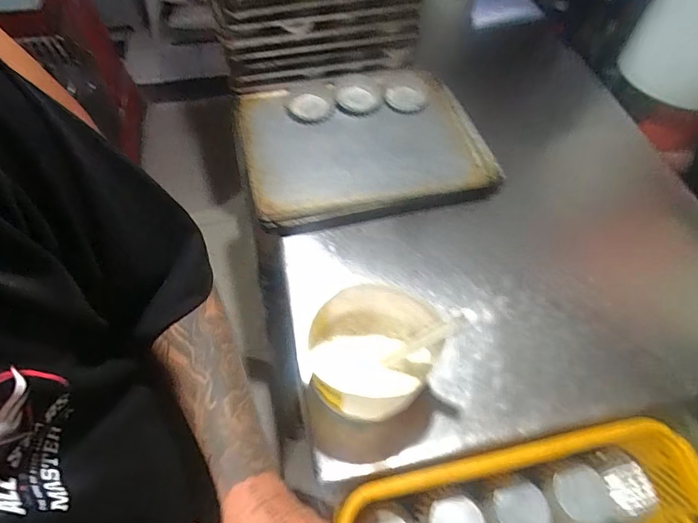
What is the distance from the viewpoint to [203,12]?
7.045 feet

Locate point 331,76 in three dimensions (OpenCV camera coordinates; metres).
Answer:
(-0.041, -0.428, 0.938)

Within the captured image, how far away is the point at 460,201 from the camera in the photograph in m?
0.812

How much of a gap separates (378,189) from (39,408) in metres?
0.629

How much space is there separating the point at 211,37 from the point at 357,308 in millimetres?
2118

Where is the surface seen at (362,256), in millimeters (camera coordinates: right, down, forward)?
(23, -9, 744)

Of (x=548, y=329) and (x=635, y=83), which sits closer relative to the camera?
(x=548, y=329)

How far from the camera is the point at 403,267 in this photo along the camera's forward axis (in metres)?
0.729

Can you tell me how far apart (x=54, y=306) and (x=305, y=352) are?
3.293 feet

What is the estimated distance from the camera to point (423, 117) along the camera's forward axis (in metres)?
0.879

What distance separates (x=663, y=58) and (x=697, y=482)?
103.2 centimetres

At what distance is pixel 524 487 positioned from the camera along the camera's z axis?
0.608 m

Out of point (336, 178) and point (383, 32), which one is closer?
point (336, 178)

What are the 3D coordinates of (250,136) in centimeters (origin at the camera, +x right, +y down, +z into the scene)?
(-19.1, -24.3, 78.4)

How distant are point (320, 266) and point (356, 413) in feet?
1.940

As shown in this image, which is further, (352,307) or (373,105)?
(373,105)

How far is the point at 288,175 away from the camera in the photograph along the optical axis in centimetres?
77.1

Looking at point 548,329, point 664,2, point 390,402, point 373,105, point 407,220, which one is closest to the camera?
point 390,402

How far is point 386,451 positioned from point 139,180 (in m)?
0.482

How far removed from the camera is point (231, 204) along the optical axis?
5.752ft

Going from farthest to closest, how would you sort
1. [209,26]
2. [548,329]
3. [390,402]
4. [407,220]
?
1. [209,26]
2. [407,220]
3. [548,329]
4. [390,402]

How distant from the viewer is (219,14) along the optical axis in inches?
32.56

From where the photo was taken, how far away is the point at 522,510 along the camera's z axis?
58.8 centimetres
